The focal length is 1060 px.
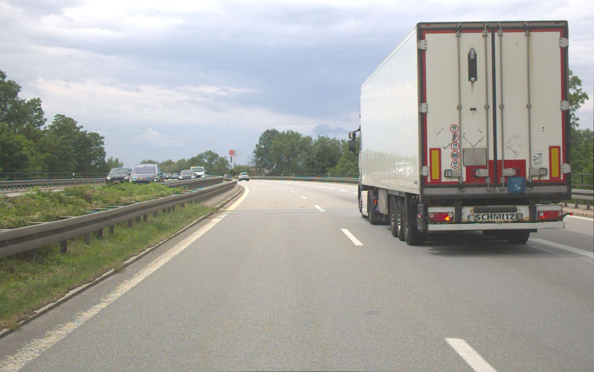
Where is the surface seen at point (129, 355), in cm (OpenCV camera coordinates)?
(-144, 149, 923)

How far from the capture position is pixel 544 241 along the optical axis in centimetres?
1925

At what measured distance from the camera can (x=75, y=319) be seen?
11.5 m

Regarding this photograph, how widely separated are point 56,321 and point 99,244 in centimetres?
772

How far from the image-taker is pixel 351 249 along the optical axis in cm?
2161

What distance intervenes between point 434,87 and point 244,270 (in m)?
4.27

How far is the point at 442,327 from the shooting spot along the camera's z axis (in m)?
10.8

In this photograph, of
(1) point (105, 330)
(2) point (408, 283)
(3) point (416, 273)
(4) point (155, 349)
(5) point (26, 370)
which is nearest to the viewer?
(5) point (26, 370)

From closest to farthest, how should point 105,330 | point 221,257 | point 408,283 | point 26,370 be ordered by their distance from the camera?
point 26,370, point 105,330, point 408,283, point 221,257

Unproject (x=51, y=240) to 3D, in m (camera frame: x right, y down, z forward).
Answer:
(-3.23, 0.77, 14.08)

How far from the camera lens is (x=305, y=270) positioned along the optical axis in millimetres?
17123

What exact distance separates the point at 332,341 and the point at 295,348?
1.60 ft

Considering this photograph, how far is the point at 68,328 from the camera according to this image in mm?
10789

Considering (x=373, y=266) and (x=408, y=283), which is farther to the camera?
(x=373, y=266)

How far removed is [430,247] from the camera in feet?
64.5

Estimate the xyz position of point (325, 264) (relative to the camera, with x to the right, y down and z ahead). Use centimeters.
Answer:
(52, 140, 1815)

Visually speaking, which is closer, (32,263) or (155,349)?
(155,349)

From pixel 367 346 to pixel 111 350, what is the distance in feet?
7.54

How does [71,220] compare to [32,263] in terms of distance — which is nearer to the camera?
[32,263]

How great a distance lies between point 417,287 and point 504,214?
263 inches

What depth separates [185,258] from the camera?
19.7m

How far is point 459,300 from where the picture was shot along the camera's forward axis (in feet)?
42.5

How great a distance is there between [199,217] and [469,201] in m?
16.0
